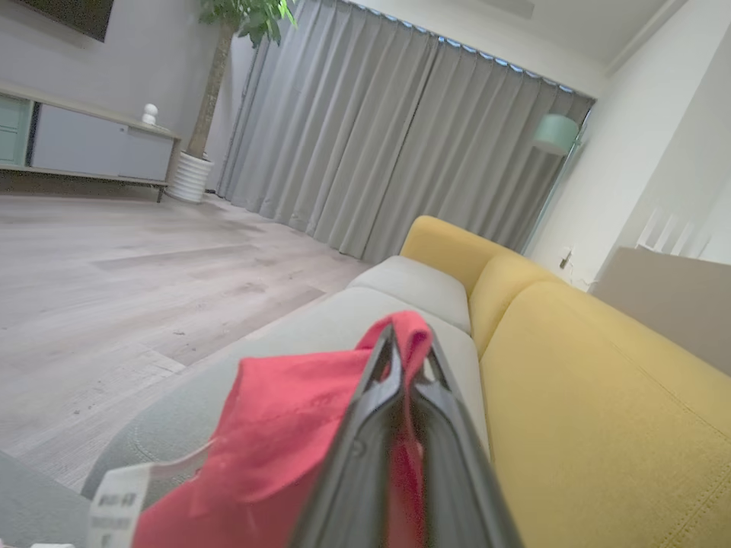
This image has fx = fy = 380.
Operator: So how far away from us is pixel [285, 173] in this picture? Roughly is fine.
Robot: 147 in
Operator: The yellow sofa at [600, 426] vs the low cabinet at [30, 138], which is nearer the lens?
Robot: The yellow sofa
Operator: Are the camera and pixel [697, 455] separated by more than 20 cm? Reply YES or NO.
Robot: YES
